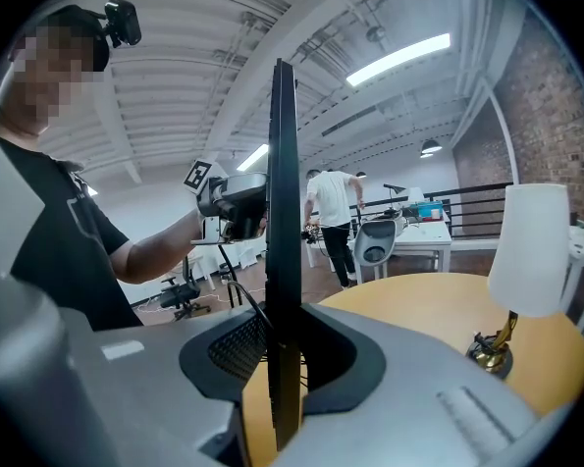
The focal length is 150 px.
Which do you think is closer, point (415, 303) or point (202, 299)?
point (415, 303)

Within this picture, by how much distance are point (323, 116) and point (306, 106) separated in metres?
0.465

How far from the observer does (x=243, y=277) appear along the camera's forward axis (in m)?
3.109

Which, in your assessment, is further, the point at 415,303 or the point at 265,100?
the point at 265,100

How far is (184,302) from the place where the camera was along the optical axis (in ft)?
5.304

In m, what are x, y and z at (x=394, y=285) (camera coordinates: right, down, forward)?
(0.452, 0.228, 0.565)

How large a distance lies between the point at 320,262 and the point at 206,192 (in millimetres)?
2920

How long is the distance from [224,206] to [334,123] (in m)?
3.228

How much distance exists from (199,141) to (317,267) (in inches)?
134.56

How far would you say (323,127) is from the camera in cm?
263.6

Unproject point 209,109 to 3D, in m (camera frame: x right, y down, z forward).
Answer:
(-1.226, -1.874, 1.625)

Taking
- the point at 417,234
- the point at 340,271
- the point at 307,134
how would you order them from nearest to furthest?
the point at 417,234, the point at 340,271, the point at 307,134

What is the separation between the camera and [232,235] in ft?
0.840

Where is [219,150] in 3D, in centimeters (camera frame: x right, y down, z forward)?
(-135.1, -155.6, 235.9)

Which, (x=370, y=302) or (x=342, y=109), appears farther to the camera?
(x=342, y=109)

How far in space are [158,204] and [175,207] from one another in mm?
411

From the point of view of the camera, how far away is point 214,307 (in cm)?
205.7

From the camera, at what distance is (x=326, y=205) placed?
5.386 feet

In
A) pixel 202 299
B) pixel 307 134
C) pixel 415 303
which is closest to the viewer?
pixel 415 303

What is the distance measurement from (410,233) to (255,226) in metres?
1.330

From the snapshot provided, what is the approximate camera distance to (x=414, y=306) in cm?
40.8

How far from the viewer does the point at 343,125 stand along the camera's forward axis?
2.645 meters

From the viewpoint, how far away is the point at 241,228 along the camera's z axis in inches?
10.04
